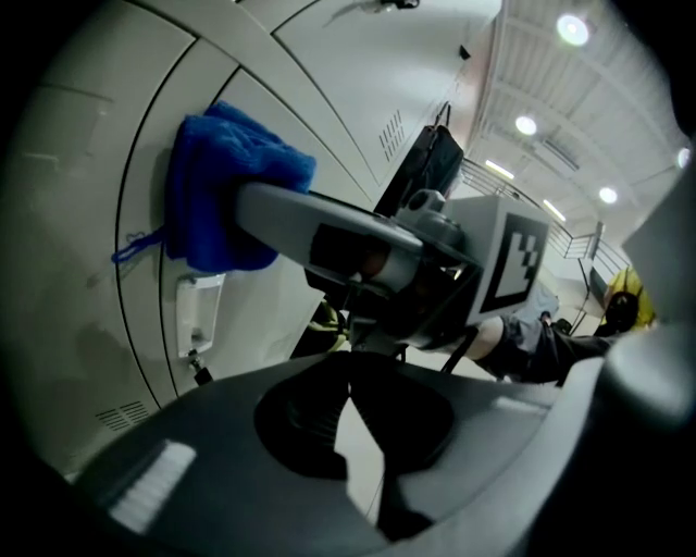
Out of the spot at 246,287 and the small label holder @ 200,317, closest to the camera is the small label holder @ 200,317.
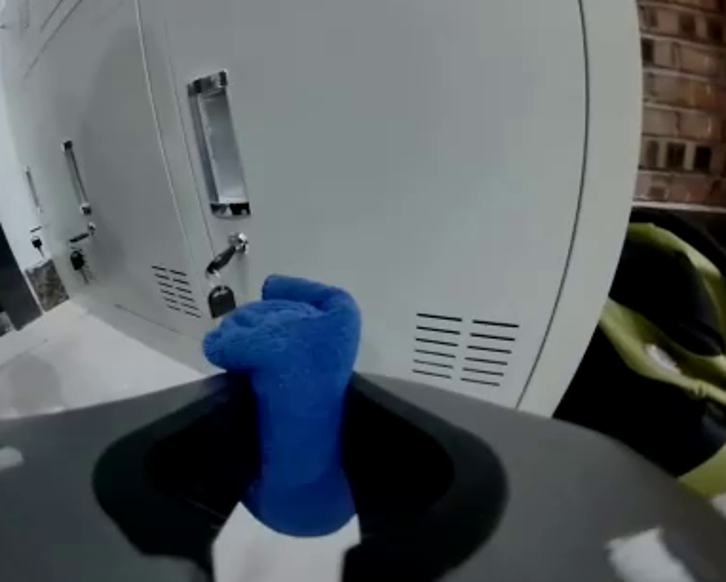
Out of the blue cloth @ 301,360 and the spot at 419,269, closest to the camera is the blue cloth @ 301,360.
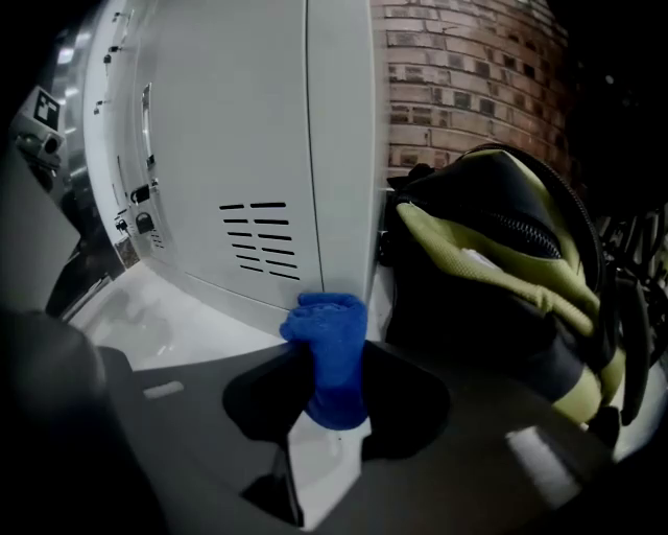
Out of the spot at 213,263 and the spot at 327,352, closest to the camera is the spot at 327,352.
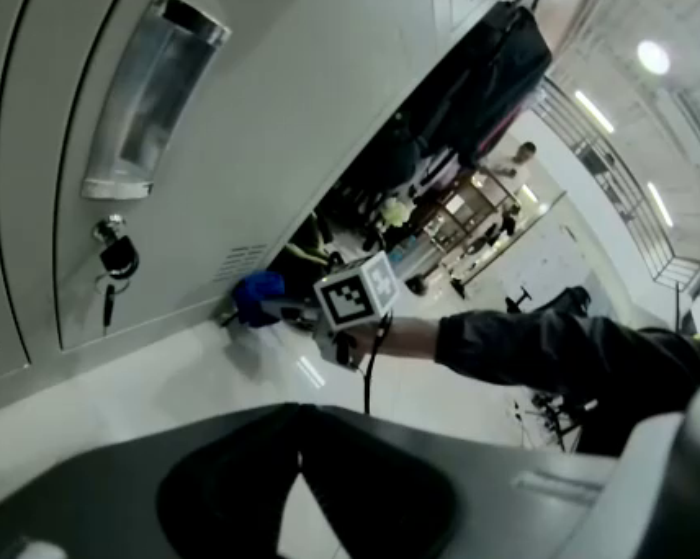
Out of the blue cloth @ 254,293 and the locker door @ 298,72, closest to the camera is the locker door.
